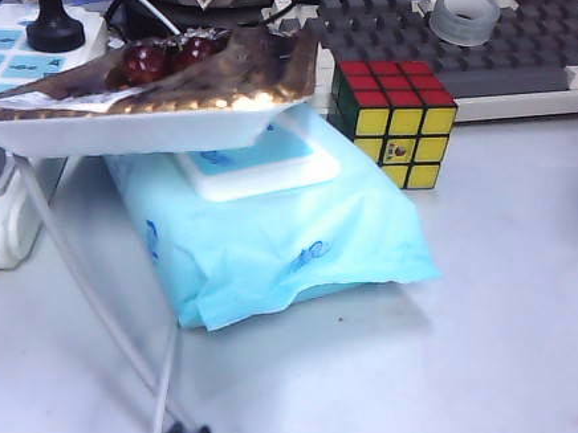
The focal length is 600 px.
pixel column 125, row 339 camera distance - 25.5 centimeters
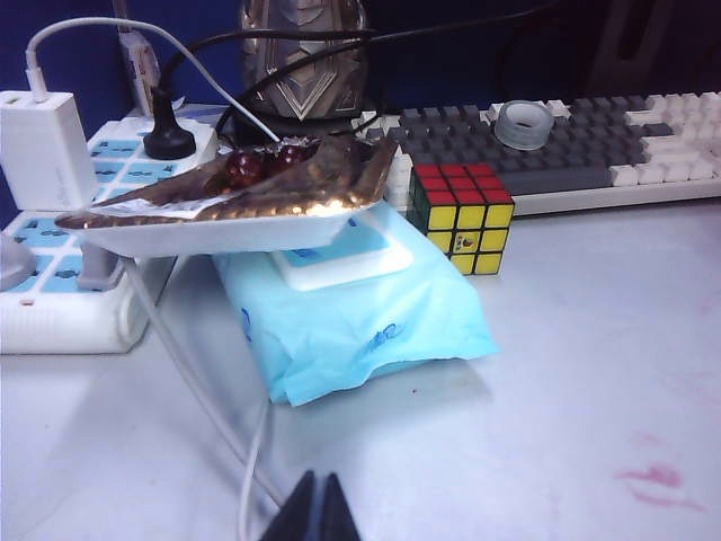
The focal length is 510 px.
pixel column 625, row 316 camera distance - 32.0 centimeters
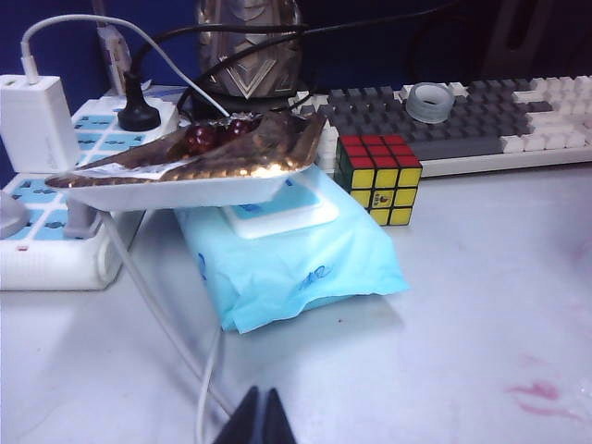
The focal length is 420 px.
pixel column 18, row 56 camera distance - 35.9 centimeters
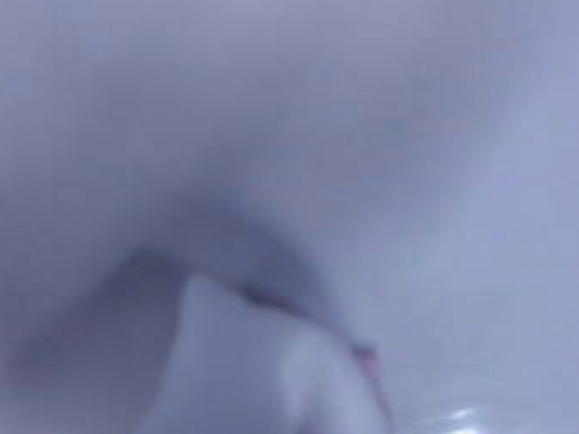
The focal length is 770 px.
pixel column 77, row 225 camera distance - 9.5 centimeters
